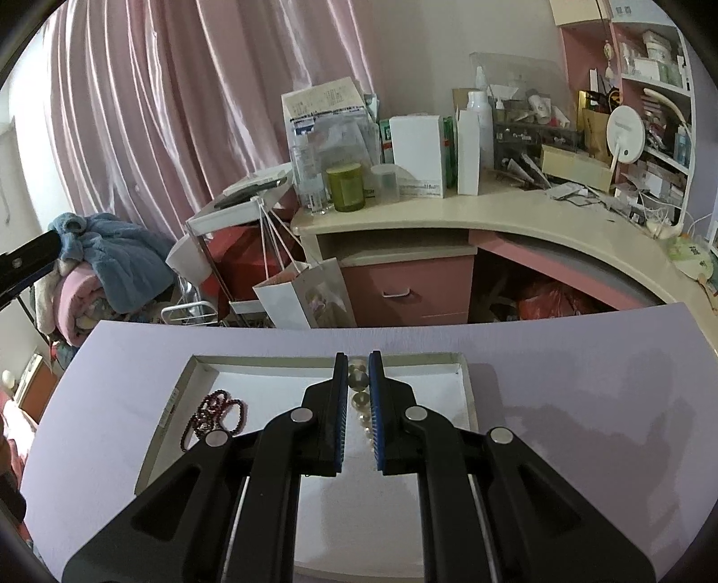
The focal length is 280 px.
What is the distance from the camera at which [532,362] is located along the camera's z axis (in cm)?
22.7

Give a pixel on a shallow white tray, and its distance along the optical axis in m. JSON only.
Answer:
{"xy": [467, 395], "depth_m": 0.204}

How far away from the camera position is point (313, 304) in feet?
1.957

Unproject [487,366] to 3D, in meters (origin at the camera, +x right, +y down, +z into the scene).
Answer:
(0.123, 0.071, 0.239)

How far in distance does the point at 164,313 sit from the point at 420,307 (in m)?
0.800

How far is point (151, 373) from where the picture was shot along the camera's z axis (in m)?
0.302

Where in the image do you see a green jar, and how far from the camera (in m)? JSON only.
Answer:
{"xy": [346, 186], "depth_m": 0.552}

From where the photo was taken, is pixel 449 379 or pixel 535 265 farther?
pixel 535 265

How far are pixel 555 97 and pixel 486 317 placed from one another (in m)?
0.803

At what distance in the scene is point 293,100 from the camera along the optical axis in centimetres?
56.2

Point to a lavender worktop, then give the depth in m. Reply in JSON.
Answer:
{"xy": [561, 395], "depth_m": 0.192}

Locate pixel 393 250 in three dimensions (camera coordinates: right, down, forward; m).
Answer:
(0.077, -0.090, 0.609)

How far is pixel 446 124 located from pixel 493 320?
626mm

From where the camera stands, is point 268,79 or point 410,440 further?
point 268,79

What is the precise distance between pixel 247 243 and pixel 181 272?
197 mm

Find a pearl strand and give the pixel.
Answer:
(358, 381)

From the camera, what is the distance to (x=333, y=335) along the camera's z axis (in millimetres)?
307

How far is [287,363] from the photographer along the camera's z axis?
0.265 m

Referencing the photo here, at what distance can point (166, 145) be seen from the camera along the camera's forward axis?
27.55 inches

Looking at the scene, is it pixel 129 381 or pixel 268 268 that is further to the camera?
pixel 268 268

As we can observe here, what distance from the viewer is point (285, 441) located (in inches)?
2.47

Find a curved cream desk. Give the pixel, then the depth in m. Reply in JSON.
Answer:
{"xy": [539, 215], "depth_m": 0.471}
